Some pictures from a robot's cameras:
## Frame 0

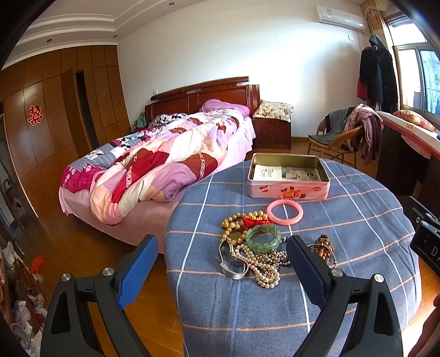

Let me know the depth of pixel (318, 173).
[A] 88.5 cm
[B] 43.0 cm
B
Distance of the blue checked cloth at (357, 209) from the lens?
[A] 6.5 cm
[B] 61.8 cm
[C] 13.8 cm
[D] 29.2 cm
D
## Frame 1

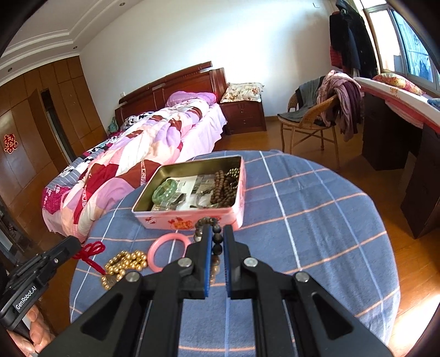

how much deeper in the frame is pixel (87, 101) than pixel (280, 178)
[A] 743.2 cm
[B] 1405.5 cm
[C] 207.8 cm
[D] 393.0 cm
C
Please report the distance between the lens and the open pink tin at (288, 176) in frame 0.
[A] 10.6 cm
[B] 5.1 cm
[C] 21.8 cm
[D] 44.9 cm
D
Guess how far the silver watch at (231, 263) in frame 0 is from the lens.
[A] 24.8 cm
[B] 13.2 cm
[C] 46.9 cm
A
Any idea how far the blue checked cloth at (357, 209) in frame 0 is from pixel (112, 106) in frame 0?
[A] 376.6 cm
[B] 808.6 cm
A
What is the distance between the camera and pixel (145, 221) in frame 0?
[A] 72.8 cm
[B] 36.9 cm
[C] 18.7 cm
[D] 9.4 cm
A
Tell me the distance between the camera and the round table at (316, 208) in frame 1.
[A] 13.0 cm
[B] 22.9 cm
B
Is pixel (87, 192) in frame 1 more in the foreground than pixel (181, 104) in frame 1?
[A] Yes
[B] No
A
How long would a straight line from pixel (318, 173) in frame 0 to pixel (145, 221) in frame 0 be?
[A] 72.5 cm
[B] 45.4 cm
A
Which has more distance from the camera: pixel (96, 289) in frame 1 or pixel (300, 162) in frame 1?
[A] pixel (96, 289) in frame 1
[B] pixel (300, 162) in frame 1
B
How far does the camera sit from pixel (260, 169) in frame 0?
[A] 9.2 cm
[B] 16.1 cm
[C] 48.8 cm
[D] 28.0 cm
C
